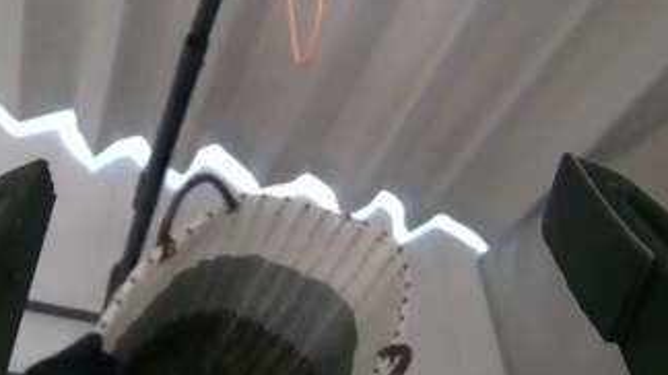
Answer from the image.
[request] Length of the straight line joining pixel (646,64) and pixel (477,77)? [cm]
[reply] 29.5 cm
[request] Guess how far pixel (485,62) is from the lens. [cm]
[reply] 134.0 cm
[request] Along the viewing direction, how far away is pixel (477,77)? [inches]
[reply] 53.8 in
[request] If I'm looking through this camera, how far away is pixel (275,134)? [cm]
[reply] 148.3 cm
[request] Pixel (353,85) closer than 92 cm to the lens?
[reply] No
